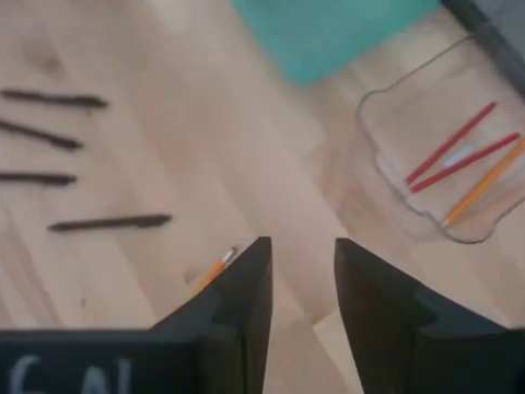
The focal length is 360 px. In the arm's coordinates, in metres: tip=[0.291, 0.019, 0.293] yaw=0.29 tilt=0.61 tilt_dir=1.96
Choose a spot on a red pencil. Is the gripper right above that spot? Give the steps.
Red pencil: at (490, 107)
Going straight down, the gripper lands at: (304, 279)
Offset right in the picture ≈ 0.233 m
Offset up in the picture ≈ 0.207 m
Picture right, in the arm's axes = (cos(yaw), sin(yaw)) = (cos(0.29), sin(0.29)) = (0.958, 0.286)
Picture up, in the arm's axes = (-sin(yaw), cos(yaw)) = (-0.286, 0.958)
Move = offset right × picture right + offset up × picture up = 0.233 × (0.958, 0.286) + 0.207 × (-0.286, 0.958) = (0.164, 0.265) m
New position = tip + move = (0.291, 0.019) + (0.164, 0.265) = (0.455, 0.284) m
Distance to move = √(0.164² + 0.265²) = 0.312 m
Lined up (within 0.02 m)? 0.312 ≥ 0.02, so no
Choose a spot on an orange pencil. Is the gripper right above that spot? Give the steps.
Orange pencil: at (492, 175)
Going straight down, the gripper lands at: (304, 279)
Offset right in the picture ≈ 0.225 m
Offset up in the picture ≈ 0.120 m
Picture right, in the arm's axes = (cos(yaw), sin(yaw)) = (cos(0.29), sin(0.29)) = (0.958, 0.286)
Picture up, in the arm's axes = (-sin(yaw), cos(yaw)) = (-0.286, 0.958)
Move = offset right × picture right + offset up × picture up = 0.225 × (0.958, 0.286) + 0.120 × (-0.286, 0.958) = (0.181, 0.179) m
New position = tip + move = (0.291, 0.019) + (0.181, 0.179) = (0.472, 0.198) m
Distance to move = √(0.181² + 0.179²) = 0.255 m
Lined up (within 0.02 m)? 0.255 ≥ 0.02, so no
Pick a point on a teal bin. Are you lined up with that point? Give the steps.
Teal bin: at (315, 33)
Going straight down, the gripper lands at: (304, 279)
Offset right in the picture ≈ 0.019 m
Offset up in the picture ≈ 0.311 m
Picture right, in the arm's axes = (cos(yaw), sin(yaw)) = (cos(0.29), sin(0.29)) = (0.958, 0.286)
Picture up, in the arm's axes = (-sin(yaw), cos(yaw)) = (-0.286, 0.958)
Move = offset right × picture right + offset up × picture up = 0.019 × (0.958, 0.286) + 0.311 × (-0.286, 0.958) = (-0.071, 0.303) m
New position = tip + move = (0.291, 0.019) + (-0.071, 0.303) = (0.220, 0.322) m
Distance to move = √((-0.071)² + 0.303²) = 0.311 m
Lined up (within 0.02 m)? 0.311 ≥ 0.02, so no
